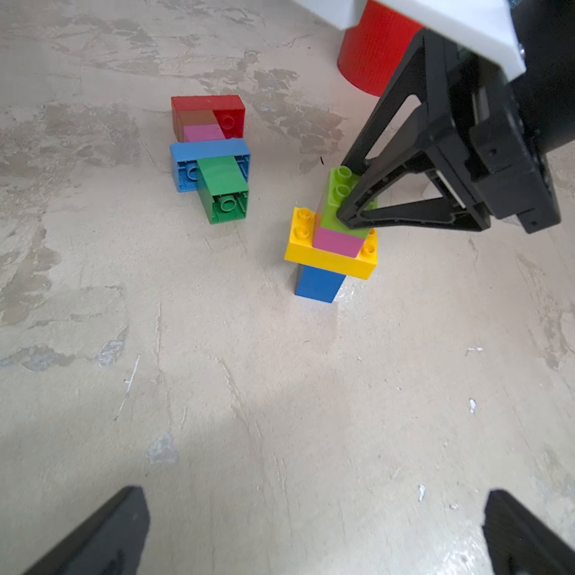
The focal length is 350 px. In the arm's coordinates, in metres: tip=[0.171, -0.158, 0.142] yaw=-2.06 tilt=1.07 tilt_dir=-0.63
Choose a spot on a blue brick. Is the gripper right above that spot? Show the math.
Blue brick: pixel (320, 283)
Going straight down, the gripper lands at: (264, 530)
Error right in the picture ≈ 0.026 m
Error up in the picture ≈ 0.150 m
Picture right, in the arm's axes = (cos(yaw), sin(yaw)) = (cos(-2.06), sin(-2.06)) = (-0.470, -0.883)
Picture up, in the arm's axes = (-sin(yaw), cos(yaw)) = (0.883, -0.470)
Move = error right * picture right + error up * picture up = 0.026 * (-0.470, -0.883) + 0.150 * (0.883, -0.470) = (0.120, -0.093) m
New position = tip + move = (0.171, -0.158) + (0.120, -0.093) = (0.291, -0.251) m
Length of the move = sqrt(0.120^2 + (-0.093)^2) = 0.152 m
Lined up (within 0.02 m)? 0.152 >= 0.02, so no
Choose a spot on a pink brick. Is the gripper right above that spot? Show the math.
Pink brick: pixel (197, 132)
Going straight down, the gripper lands at: (264, 530)
Error right in the picture ≈ -0.084 m
Error up in the picture ≈ 0.268 m
Picture right, in the arm's axes = (cos(yaw), sin(yaw)) = (cos(-2.06), sin(-2.06)) = (-0.470, -0.883)
Picture up, in the arm's axes = (-sin(yaw), cos(yaw)) = (0.883, -0.470)
Move = error right * picture right + error up * picture up = -0.084 * (-0.470, -0.883) + 0.268 * (0.883, -0.470) = (0.276, -0.052) m
New position = tip + move = (0.171, -0.158) + (0.276, -0.052) = (0.447, -0.210) m
Length of the move = sqrt(0.276^2 + (-0.052)^2) = 0.281 m
Lined up (within 0.02 m)? 0.281 >= 0.02, so no
